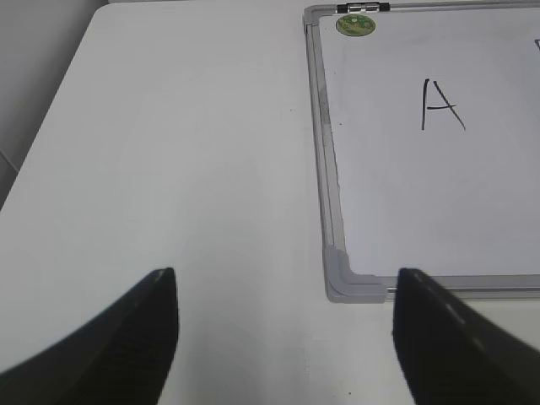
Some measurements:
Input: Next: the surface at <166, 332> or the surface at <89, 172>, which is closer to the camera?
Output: the surface at <166, 332>
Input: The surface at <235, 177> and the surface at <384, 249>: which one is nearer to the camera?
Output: the surface at <384, 249>
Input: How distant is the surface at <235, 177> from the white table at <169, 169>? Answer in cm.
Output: 7.5 centimeters
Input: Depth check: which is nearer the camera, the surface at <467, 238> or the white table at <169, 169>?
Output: the surface at <467, 238>
